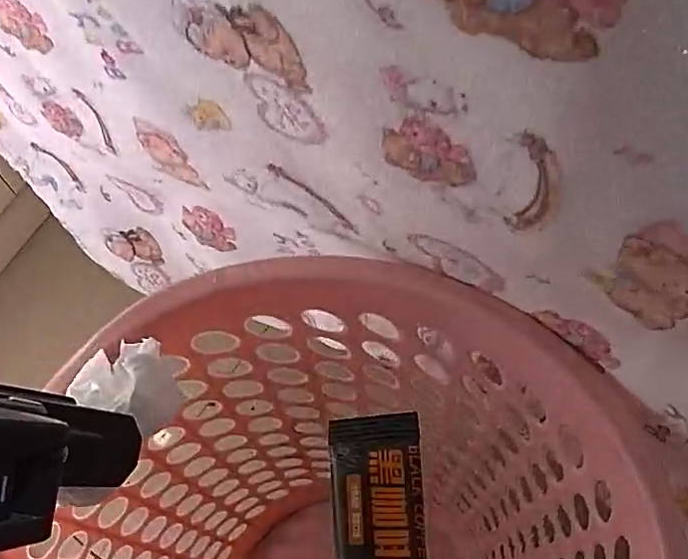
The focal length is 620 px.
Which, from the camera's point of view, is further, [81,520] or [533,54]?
[81,520]

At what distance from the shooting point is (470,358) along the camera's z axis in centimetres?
22.0

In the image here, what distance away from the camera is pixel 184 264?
0.325m

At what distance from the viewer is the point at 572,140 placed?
0.348 ft

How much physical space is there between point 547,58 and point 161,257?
0.273 m

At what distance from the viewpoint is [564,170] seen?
0.378 feet

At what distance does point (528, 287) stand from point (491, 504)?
6.36 inches

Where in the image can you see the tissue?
[131, 378]

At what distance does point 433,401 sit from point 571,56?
19.4 centimetres

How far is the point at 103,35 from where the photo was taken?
0.530 feet

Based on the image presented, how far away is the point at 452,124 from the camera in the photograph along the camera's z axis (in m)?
0.125

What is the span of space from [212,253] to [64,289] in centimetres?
26.4

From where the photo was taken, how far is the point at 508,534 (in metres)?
0.285

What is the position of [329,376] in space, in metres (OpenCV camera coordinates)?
(-0.006, 0.042, 0.267)

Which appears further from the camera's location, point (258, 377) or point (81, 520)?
point (258, 377)

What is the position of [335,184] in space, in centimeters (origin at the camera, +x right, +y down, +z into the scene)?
(-0.3, -2.9, 18.3)

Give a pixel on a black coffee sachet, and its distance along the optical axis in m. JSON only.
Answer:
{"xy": [379, 512], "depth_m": 0.124}

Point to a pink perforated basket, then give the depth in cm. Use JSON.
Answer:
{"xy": [595, 413], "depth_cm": 18.0}

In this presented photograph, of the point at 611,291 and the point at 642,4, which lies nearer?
the point at 642,4

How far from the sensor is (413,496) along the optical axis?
0.415ft
